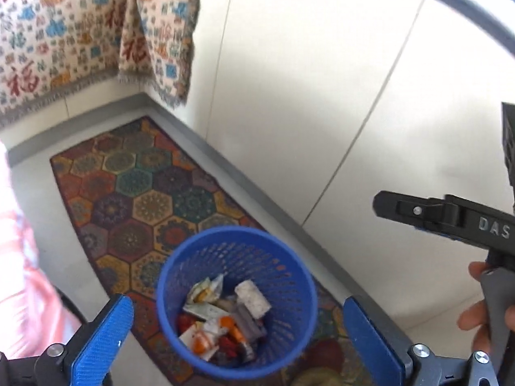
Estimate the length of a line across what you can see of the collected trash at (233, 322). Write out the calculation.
True size ≈ 17.7 cm
Endpoints: (185, 301), (265, 337)
Apparent size = √((265 - 185)² + (337 - 301)²) = 88 px
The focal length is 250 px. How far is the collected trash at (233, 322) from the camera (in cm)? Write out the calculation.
Distance = focal length · true size / apparent size = 250 · 17.7 / 88 = 50.3 cm
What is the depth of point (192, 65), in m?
0.623
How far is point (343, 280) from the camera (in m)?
0.616
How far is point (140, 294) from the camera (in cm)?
57.0
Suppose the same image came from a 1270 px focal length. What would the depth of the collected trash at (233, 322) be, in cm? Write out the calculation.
Distance = focal length · true size / apparent size = 1270 · 17.7 / 88 = 255.4 cm
